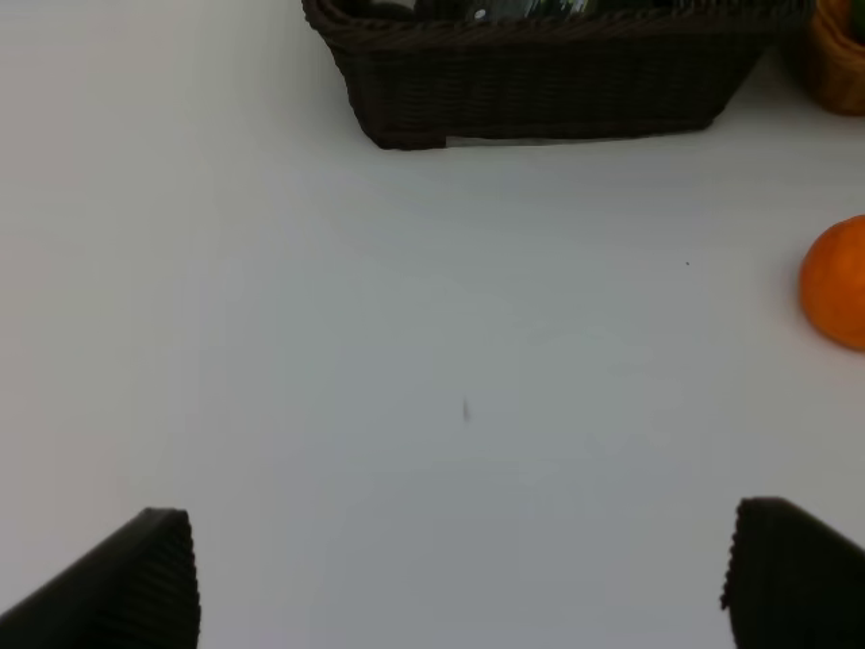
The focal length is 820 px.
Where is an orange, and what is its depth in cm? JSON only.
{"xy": [833, 267], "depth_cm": 44.7}
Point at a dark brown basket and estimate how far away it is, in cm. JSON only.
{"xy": [656, 70], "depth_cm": 50.1}
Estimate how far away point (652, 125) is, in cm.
54.5
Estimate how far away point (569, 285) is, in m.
0.48
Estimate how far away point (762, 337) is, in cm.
46.6
